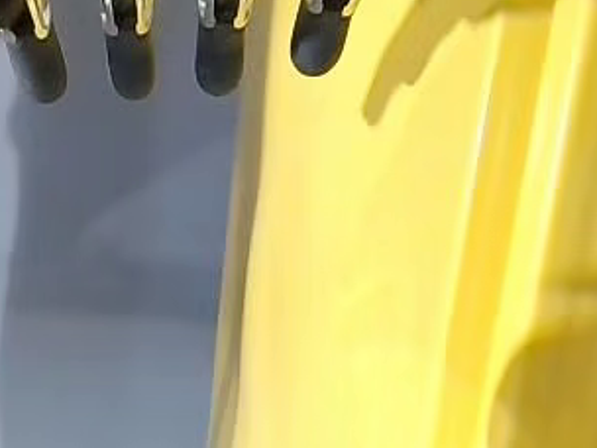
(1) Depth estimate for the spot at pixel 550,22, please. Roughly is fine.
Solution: 11 cm
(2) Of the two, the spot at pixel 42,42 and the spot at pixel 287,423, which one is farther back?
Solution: the spot at pixel 287,423
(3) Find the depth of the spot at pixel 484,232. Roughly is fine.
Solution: 11 cm
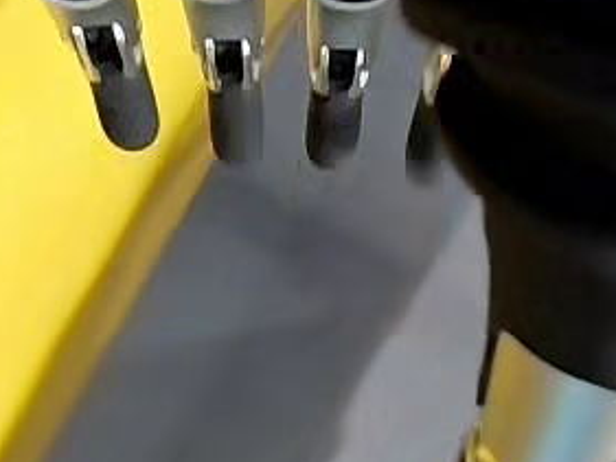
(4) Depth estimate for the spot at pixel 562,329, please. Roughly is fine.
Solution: 9 cm
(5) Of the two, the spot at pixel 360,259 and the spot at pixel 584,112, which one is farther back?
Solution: the spot at pixel 360,259
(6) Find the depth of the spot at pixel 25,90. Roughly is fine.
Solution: 25 cm
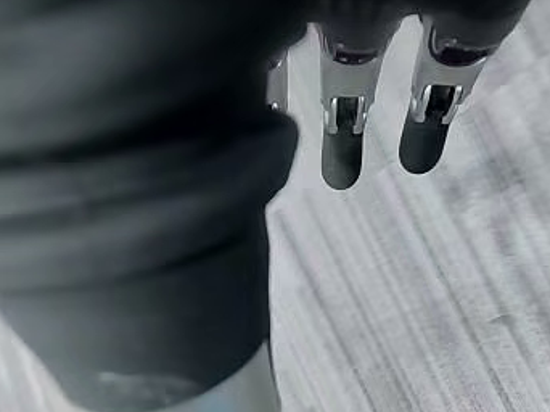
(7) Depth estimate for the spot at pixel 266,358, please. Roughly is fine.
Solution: 9 cm
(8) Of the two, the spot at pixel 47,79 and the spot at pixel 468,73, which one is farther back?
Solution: the spot at pixel 468,73
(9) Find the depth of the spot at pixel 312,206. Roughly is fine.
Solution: 79 cm
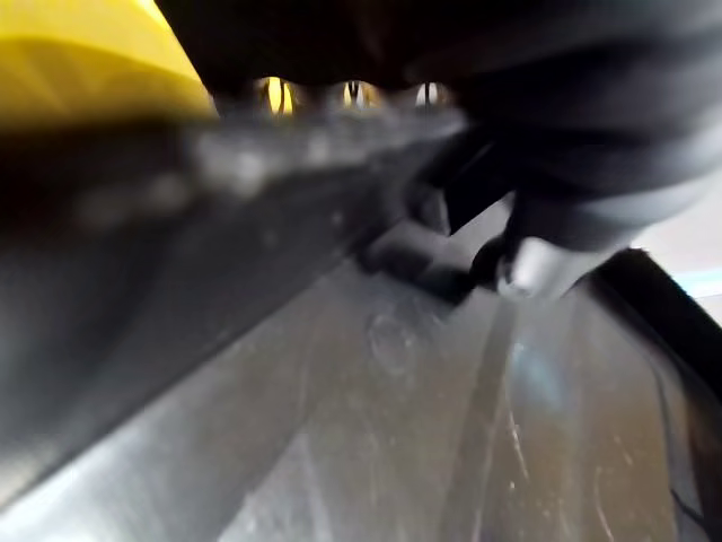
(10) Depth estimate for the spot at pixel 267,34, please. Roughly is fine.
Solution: 7 cm
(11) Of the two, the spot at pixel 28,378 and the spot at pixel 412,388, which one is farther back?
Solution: the spot at pixel 412,388
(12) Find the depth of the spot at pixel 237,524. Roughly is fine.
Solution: 10 cm
